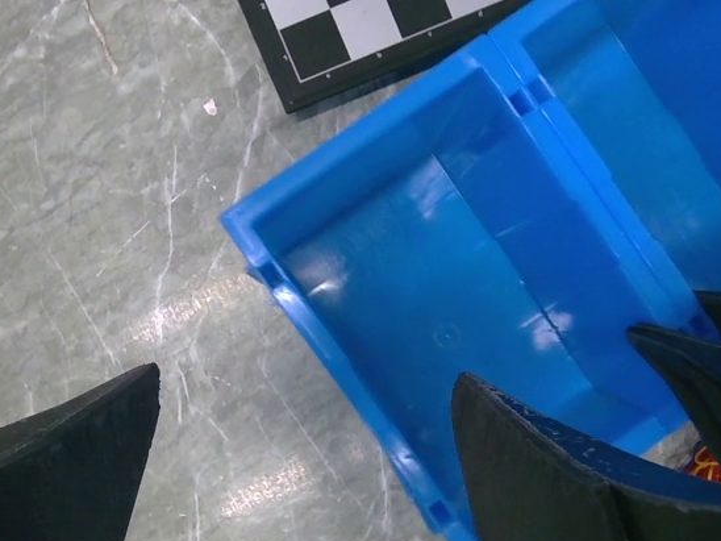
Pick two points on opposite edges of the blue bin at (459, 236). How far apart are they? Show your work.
True span ~ 23.1 cm
Edges: (407, 89), (653, 442)
Apparent span = sqrt((653 - 407)**2 + (442 - 89)**2) = 430 px
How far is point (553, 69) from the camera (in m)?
0.343
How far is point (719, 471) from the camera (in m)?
0.335
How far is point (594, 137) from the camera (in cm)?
35.2
